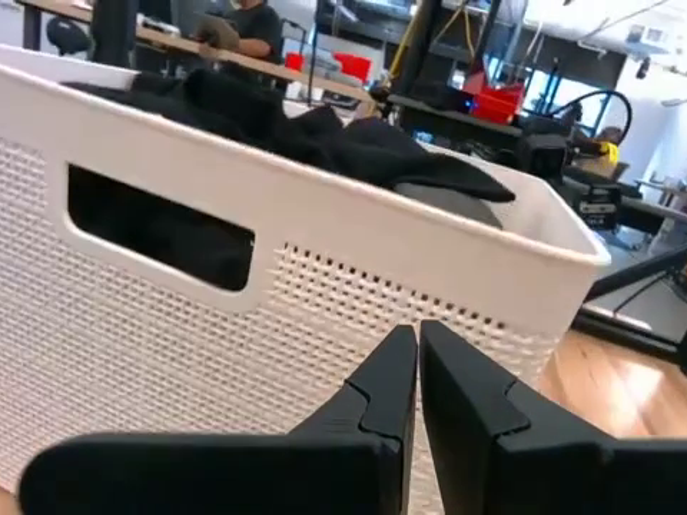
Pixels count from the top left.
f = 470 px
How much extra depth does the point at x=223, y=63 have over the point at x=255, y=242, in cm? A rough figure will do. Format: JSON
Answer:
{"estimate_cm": 230}
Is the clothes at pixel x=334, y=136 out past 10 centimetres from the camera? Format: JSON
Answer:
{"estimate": true}
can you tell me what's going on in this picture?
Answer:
a gripper is in front of a white plastic basket with dark fabric in it, in a busy workshop-like room with a person and equipment in the background.
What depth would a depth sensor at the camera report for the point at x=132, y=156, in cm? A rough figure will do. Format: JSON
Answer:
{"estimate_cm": 16}
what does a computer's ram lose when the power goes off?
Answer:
the data stored in it
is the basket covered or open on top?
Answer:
it's open on top, with no lid on it.
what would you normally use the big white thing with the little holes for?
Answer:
it's normally used for holding laundry or storing household stuff.
